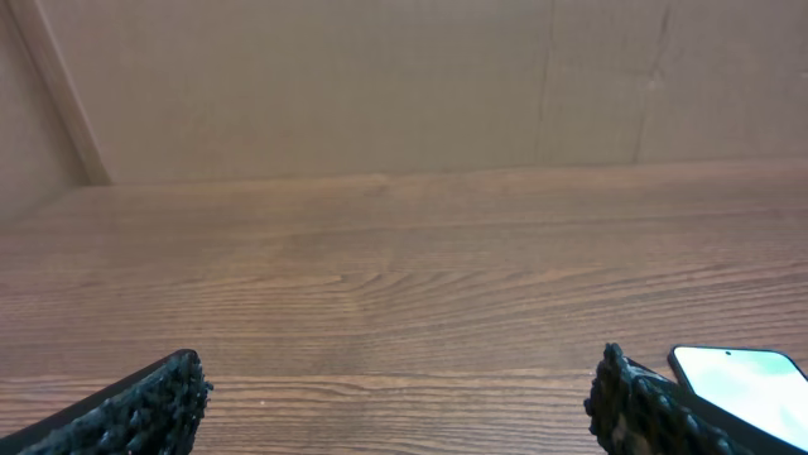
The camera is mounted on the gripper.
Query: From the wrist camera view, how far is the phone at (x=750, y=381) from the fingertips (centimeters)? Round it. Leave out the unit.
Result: 29
